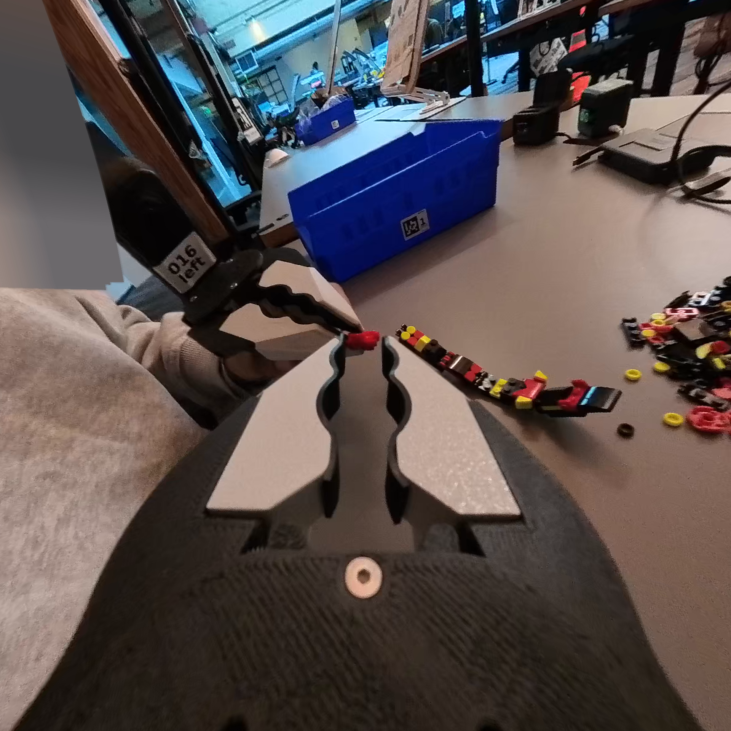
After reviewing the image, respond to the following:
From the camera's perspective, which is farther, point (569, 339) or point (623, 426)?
point (569, 339)

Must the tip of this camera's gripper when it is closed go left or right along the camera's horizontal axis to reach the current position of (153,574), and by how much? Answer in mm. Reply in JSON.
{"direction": "left", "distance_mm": 37}

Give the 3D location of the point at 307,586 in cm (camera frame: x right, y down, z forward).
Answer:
(-0.9, 3.5, 4.9)

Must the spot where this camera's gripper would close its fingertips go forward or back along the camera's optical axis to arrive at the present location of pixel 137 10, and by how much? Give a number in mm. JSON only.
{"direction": "forward", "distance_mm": 4403}

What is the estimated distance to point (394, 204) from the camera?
40.5 centimetres

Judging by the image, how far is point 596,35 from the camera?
253.5 cm

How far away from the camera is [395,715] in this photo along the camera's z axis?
3.7 centimetres

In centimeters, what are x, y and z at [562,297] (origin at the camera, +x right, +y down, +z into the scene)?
(18.2, -6.2, 28.3)

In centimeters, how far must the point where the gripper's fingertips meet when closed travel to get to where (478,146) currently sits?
38.5

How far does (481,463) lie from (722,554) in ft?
0.531

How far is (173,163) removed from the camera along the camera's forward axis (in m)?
1.448

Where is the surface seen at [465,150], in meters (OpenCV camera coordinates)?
(0.127, -0.274, 0.390)

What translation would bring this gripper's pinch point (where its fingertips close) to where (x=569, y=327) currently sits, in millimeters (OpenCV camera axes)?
(171, -17, 105)

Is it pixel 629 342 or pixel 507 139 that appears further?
pixel 507 139

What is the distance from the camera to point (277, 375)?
0.261 metres

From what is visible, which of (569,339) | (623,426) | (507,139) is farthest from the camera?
(507,139)

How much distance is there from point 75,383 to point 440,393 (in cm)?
24.6

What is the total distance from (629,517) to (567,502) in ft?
0.466

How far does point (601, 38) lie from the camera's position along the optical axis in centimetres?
251.7

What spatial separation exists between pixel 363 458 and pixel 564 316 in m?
0.212

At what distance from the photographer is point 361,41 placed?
470.9cm

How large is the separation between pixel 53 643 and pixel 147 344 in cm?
26.1

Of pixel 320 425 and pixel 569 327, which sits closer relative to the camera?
pixel 320 425

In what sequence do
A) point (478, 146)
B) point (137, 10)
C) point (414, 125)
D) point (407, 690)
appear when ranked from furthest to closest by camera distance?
point (137, 10) → point (414, 125) → point (478, 146) → point (407, 690)

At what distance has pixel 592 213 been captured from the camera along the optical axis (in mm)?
359

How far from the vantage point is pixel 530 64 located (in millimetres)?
2509

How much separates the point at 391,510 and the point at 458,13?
5.938 meters
